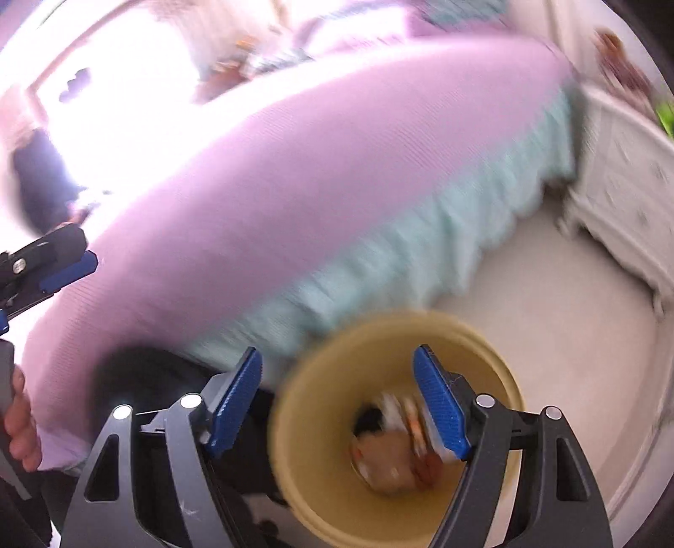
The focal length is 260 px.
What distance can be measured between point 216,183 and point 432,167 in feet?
0.756

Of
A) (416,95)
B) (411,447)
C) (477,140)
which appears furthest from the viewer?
(411,447)

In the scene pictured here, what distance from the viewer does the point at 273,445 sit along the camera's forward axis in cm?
24.4

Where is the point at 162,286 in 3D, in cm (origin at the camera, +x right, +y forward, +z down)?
(-14.2, 17.8, 0.2)

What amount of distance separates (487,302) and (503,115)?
1.345 feet

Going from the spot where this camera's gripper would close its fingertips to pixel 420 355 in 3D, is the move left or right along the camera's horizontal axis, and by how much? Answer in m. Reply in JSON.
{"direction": "right", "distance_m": 0.035}

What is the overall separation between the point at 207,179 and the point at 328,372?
10.30 inches

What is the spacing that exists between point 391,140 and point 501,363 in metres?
0.257

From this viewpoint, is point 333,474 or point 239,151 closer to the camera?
point 239,151

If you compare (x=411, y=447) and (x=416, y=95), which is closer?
(x=416, y=95)

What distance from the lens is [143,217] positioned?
17.4 cm

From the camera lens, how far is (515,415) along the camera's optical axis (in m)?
0.063

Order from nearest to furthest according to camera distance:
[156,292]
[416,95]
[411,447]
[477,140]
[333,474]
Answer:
[156,292]
[416,95]
[477,140]
[333,474]
[411,447]

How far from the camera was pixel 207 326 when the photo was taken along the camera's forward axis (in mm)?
232

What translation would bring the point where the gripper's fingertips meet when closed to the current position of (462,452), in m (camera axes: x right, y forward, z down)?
(0.036, -0.073, 0.012)

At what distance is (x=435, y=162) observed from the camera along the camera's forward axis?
26.1 centimetres

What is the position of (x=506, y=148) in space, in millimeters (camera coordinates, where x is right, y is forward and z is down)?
(279, 311, -220)

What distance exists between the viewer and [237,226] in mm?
192

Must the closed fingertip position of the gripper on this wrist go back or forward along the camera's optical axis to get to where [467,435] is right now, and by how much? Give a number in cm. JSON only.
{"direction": "back", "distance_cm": 7.1}

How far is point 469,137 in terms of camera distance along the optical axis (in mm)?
262

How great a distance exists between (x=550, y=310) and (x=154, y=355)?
2.404 feet

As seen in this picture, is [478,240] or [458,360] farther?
[478,240]

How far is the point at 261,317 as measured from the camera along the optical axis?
0.273 meters

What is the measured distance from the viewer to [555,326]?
42.9 centimetres

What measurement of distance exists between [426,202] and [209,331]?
0.289 meters

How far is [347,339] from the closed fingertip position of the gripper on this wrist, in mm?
186

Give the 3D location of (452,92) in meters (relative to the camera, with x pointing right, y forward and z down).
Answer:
(0.138, 0.219, -0.224)
